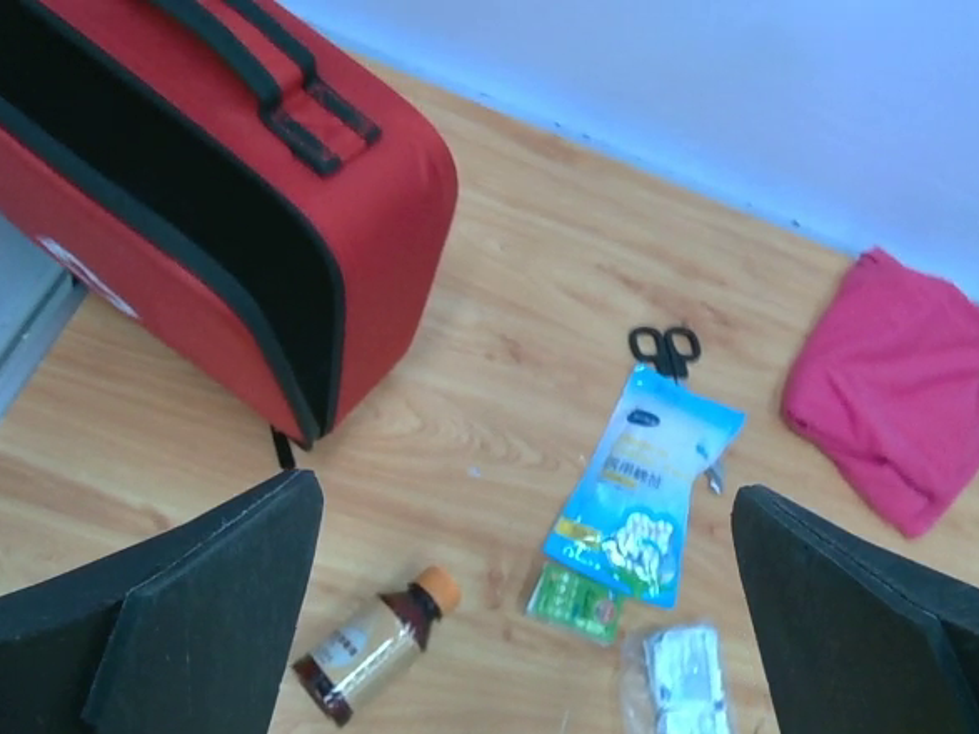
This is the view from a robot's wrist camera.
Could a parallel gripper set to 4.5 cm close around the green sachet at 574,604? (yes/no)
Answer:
yes
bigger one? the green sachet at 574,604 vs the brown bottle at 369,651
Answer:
the brown bottle
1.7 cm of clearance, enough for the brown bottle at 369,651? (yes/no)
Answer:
no
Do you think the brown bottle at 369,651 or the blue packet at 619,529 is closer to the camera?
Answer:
the brown bottle
